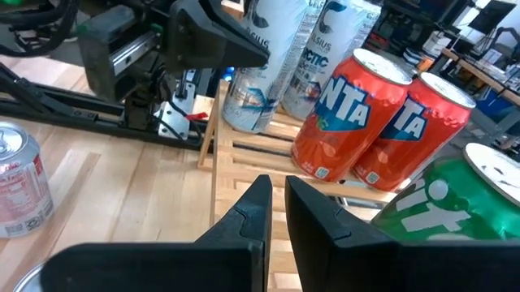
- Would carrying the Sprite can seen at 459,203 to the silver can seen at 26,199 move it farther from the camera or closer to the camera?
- farther
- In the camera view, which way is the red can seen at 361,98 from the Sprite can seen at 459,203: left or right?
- left
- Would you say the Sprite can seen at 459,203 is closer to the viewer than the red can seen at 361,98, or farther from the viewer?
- closer
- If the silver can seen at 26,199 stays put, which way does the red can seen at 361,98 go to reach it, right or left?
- left
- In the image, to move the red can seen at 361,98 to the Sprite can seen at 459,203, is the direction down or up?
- down
